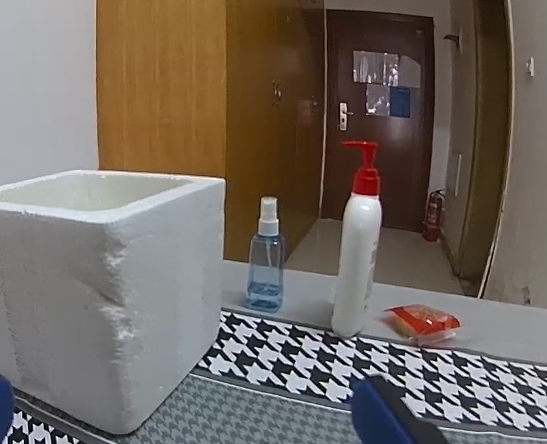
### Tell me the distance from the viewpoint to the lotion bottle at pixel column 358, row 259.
~0.40 m.

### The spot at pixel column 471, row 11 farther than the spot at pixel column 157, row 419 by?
~2.16 m.

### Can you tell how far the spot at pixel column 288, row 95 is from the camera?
~2.38 m.

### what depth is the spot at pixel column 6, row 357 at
~0.26 m.

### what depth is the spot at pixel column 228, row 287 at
~0.52 m.

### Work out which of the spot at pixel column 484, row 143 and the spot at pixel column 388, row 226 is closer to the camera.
The spot at pixel column 484, row 143.

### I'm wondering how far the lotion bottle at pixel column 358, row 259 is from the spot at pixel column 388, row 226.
~3.63 m.

